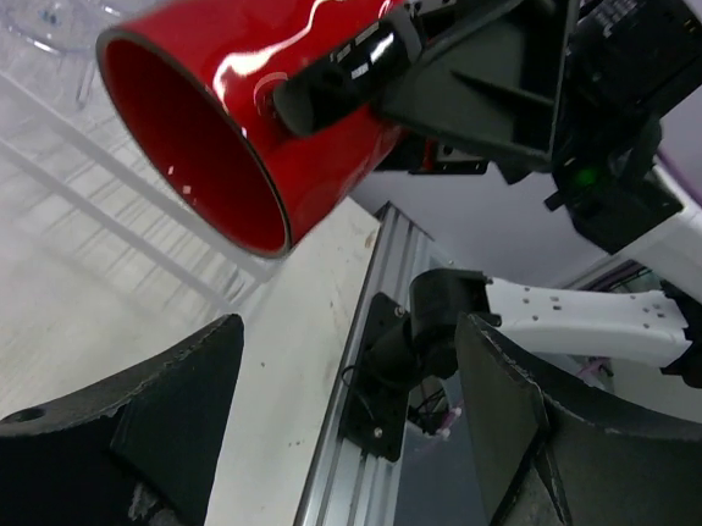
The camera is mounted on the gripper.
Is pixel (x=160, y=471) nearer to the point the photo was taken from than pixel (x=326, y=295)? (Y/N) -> Y.
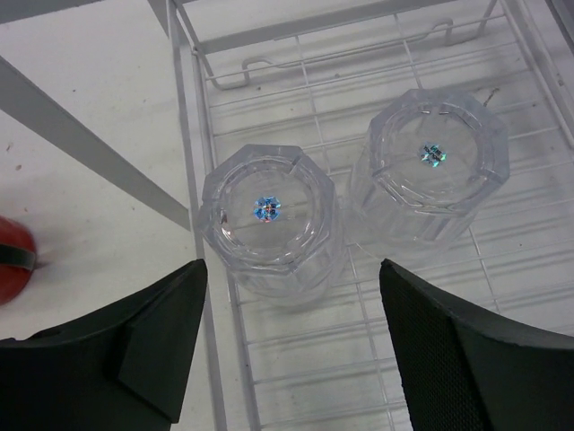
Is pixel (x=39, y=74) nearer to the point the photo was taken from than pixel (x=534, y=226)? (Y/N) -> N.
